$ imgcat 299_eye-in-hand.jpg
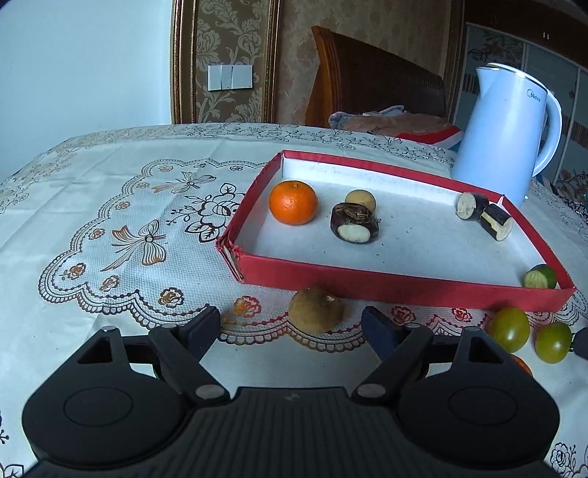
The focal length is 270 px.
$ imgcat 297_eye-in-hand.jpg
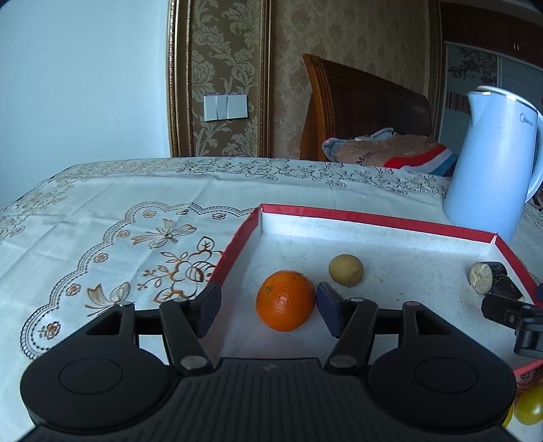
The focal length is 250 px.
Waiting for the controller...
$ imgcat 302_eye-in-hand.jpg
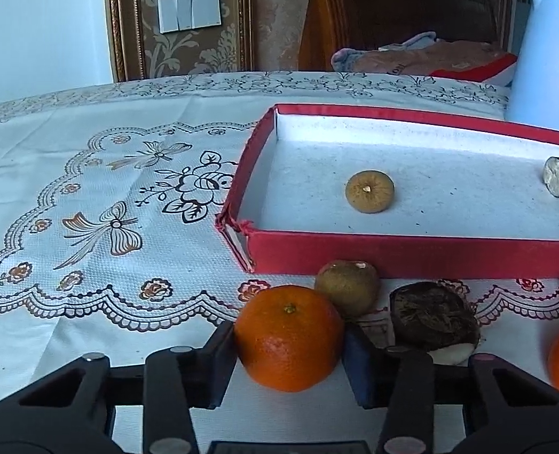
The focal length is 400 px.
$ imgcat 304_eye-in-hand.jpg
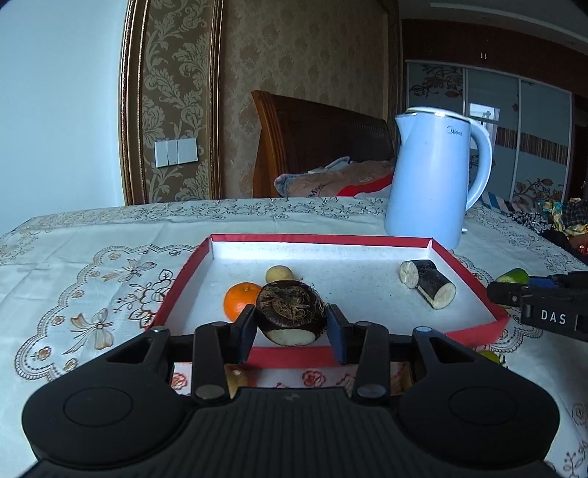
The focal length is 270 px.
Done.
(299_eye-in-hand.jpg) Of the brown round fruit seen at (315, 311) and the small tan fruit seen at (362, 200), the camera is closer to the brown round fruit.
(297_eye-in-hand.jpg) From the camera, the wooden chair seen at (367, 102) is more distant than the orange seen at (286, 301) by 111.5 cm.
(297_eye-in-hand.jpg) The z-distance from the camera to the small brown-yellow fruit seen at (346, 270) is 20.6 cm.
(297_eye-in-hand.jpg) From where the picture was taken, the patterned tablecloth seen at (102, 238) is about 26.7 cm away.
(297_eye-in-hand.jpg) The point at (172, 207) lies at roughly 34.5 cm from the camera.
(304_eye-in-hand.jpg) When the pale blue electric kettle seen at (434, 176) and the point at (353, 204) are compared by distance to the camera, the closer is the pale blue electric kettle seen at (434, 176).
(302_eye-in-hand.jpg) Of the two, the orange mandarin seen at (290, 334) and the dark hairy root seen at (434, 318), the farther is the dark hairy root.
